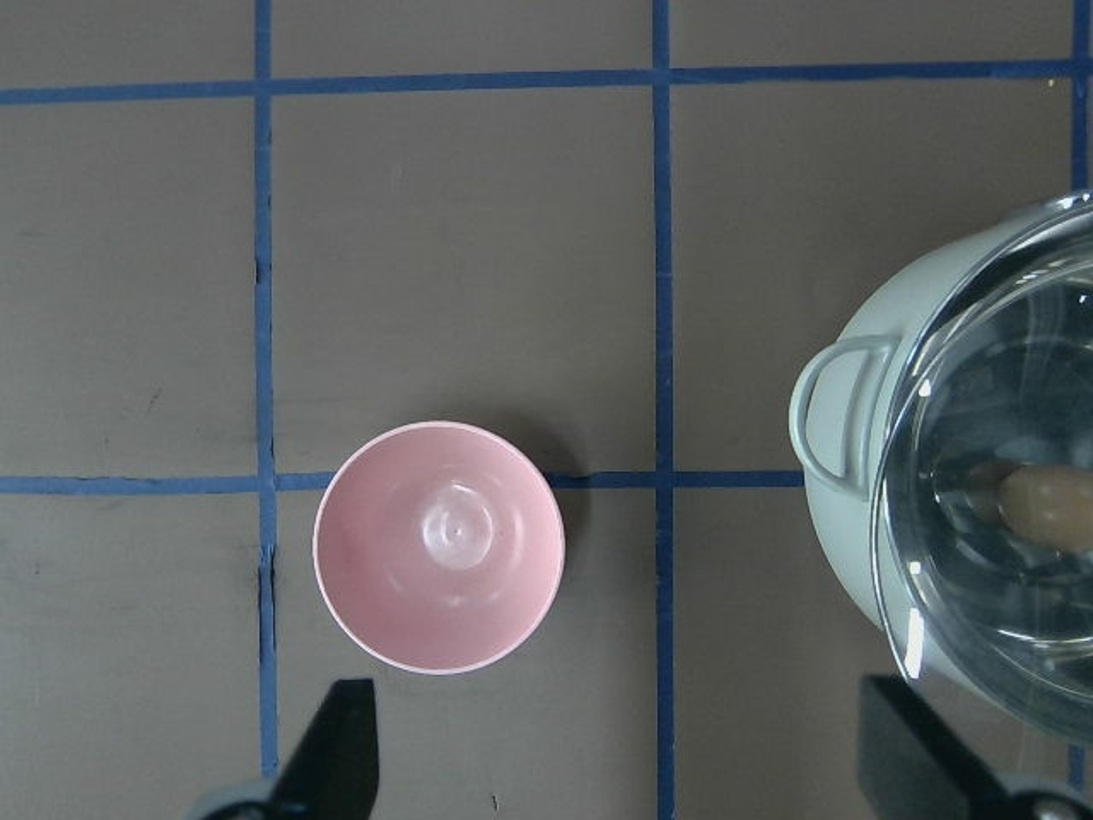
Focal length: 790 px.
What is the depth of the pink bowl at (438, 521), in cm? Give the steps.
Real size ≈ 13.4 cm
Edge pixels: (438, 422), (438, 673)
Size in the image = 673 - 422 = 251 px
Depth = focal length · real size / size in the image = 790 · 13.4 / 251 = 42.2 cm
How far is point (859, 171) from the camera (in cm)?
46.3
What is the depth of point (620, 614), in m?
0.47
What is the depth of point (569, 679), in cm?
47.3
